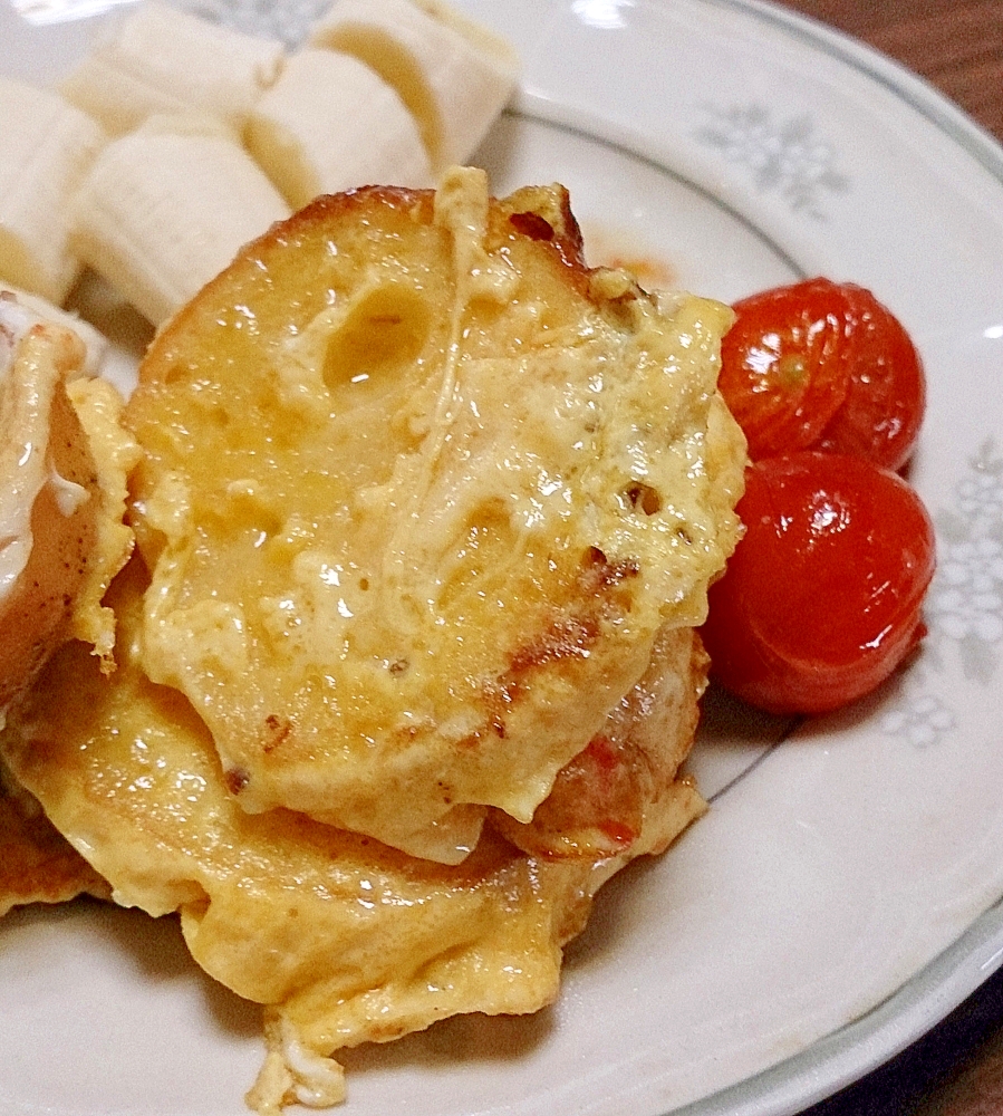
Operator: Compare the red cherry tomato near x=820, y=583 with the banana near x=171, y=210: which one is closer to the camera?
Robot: the red cherry tomato
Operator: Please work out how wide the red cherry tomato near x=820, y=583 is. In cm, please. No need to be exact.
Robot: About 3 centimetres.
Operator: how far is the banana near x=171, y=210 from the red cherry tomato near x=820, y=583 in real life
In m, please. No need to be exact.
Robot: My estimate is 0.10 metres.
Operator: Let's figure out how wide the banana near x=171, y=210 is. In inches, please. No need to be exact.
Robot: It measures about 1 inch.
